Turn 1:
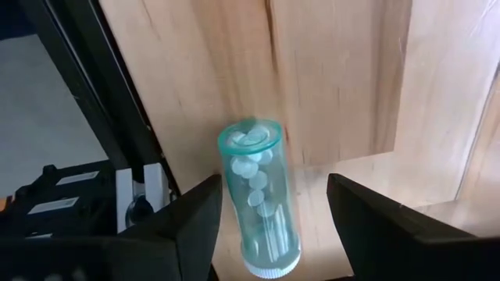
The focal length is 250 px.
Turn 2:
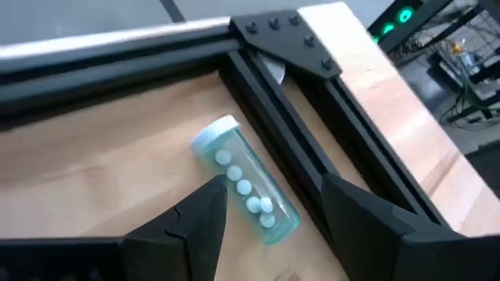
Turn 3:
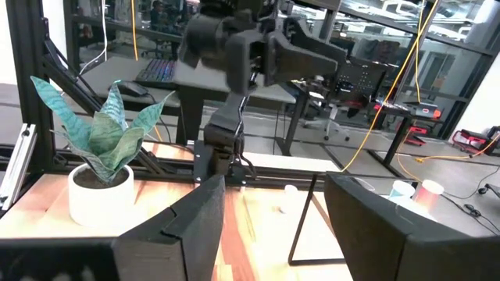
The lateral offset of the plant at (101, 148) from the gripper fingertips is 24 cm left.
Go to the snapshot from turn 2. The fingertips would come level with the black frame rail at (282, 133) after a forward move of 4 cm.
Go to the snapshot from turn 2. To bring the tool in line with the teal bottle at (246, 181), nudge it left.
